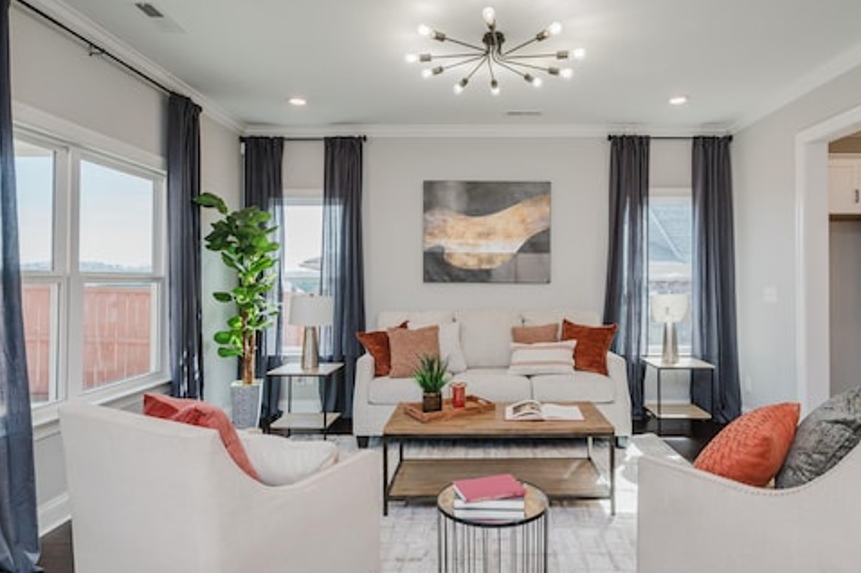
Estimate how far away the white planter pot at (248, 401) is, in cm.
448.8
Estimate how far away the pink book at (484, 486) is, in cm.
190.8
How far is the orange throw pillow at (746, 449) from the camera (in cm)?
181.2
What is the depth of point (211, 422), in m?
1.752
